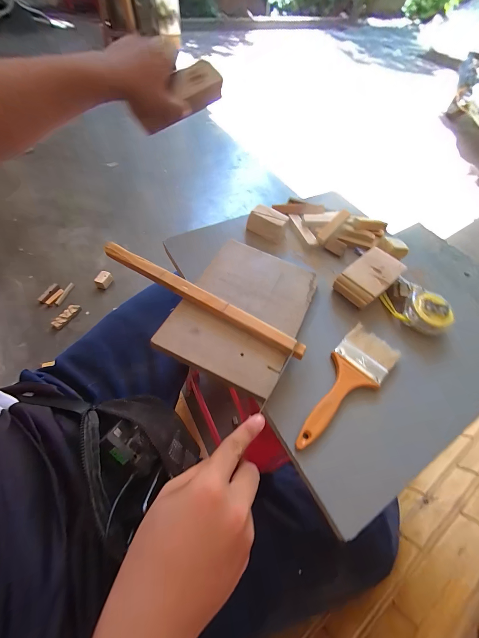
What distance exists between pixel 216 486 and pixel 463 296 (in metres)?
1.404

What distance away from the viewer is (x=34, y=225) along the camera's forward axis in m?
1.188

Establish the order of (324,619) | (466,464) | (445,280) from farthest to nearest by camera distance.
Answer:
1. (445,280)
2. (466,464)
3. (324,619)

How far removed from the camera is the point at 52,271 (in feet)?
3.441

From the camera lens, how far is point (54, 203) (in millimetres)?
1289

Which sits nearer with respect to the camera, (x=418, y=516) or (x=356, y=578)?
(x=356, y=578)

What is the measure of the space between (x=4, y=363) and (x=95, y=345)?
64.2 centimetres

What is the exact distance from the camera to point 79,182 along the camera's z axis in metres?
1.495

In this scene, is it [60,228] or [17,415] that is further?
[60,228]

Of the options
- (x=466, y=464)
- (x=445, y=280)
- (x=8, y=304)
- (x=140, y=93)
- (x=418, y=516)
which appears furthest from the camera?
(x=445, y=280)

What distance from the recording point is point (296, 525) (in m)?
0.383

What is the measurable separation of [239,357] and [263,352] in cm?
3.1

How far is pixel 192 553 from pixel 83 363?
14.21 inches

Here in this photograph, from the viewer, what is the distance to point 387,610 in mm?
391

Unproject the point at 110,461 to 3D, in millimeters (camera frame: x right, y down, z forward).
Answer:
(-157, 173, 313)

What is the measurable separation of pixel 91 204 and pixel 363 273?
1333 millimetres

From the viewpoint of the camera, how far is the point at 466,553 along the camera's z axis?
41.4cm

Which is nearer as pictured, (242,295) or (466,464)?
(242,295)

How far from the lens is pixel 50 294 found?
958mm

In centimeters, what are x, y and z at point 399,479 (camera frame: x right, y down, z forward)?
(17.3, 17.3, 27.8)

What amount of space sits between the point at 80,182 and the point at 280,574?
1.881m

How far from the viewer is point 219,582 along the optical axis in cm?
16.7

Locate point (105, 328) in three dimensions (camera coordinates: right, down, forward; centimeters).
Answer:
(-25.6, 1.9, 49.4)
